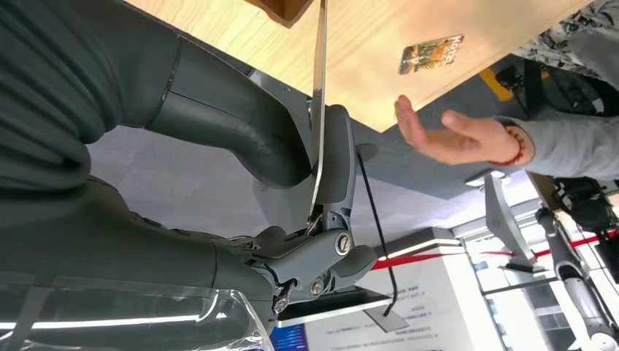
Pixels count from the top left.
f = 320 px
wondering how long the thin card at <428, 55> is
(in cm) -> about 8.7 cm
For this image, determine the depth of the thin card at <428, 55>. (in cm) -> about 45.4 cm
